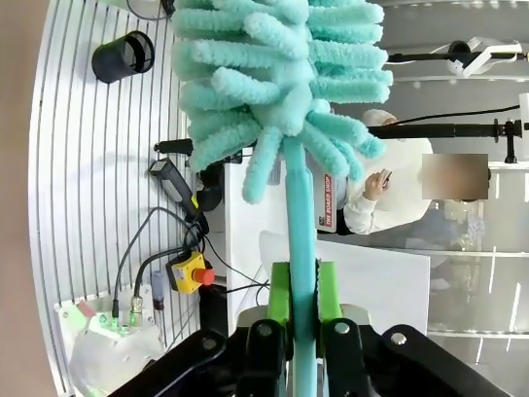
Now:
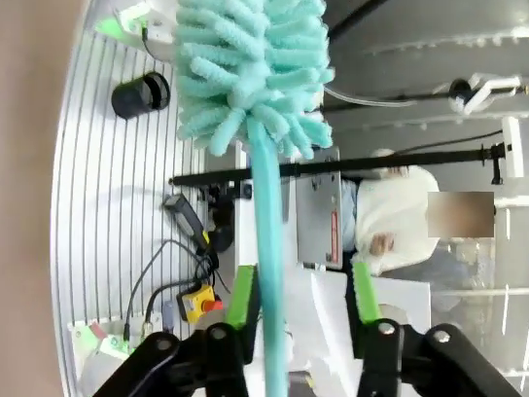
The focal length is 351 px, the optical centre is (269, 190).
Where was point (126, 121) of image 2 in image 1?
[108, 84]
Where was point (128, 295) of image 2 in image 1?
[116, 268]
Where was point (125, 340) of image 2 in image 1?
[114, 316]
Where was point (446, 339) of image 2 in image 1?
on the gripper
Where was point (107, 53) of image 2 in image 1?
[86, 13]
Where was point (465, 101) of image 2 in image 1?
[464, 64]
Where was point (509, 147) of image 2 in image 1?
[526, 126]
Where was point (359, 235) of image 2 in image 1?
[350, 195]
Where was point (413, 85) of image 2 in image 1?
[407, 42]
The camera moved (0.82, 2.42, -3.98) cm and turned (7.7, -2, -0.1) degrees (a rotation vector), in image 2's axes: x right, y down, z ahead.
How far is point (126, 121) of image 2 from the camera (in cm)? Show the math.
Same point in image 1: (108, 84)
Lens distortion: too large to triangulate
Depth ~ 70.9 cm
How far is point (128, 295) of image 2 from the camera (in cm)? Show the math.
Same point in image 1: (116, 268)
Lens distortion: too large to triangulate
Depth ~ 67.7 cm
